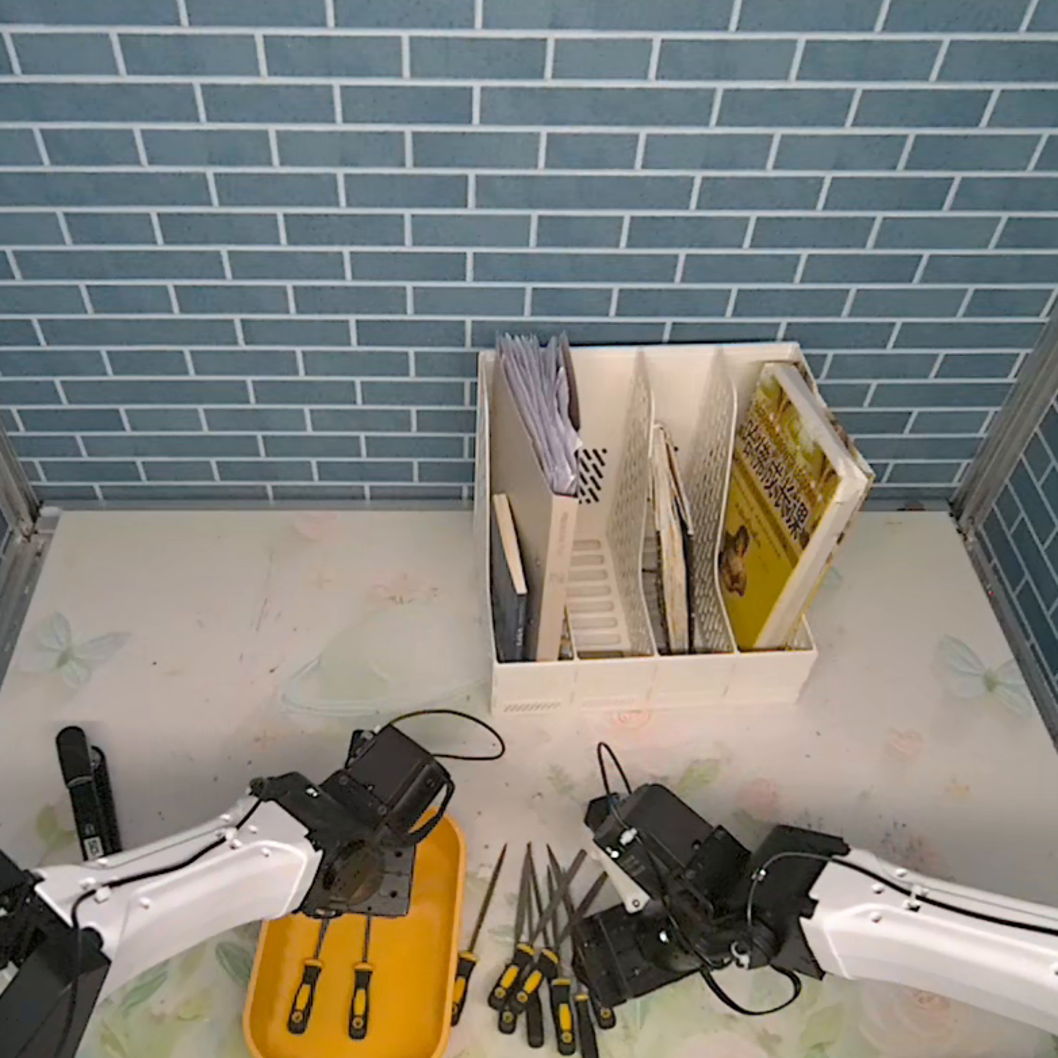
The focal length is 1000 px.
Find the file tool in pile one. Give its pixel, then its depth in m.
(524, 959), 0.867 m
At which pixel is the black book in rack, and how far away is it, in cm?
(514, 613), 93.3 cm
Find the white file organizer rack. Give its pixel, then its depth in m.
(650, 513), 0.932 m
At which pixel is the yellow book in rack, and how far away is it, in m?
(800, 485), 0.938 m
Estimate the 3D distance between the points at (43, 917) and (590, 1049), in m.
0.517
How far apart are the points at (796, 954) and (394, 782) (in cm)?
28.3
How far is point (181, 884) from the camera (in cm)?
52.8
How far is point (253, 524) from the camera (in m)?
1.224
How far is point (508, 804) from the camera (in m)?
0.982
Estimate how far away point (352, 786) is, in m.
0.710
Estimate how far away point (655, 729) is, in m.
1.035
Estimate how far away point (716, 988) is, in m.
0.724
